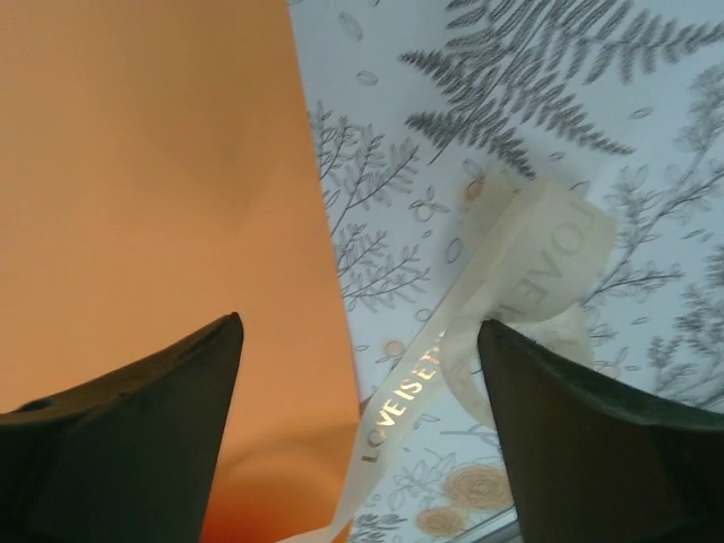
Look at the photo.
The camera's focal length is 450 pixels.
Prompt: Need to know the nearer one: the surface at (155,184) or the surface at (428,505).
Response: surface at (155,184)

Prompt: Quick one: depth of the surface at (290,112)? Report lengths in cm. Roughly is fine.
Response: 15

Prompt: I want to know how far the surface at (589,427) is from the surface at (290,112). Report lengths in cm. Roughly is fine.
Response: 13

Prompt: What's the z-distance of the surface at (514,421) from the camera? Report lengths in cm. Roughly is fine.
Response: 12

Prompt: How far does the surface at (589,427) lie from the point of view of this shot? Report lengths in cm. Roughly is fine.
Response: 8

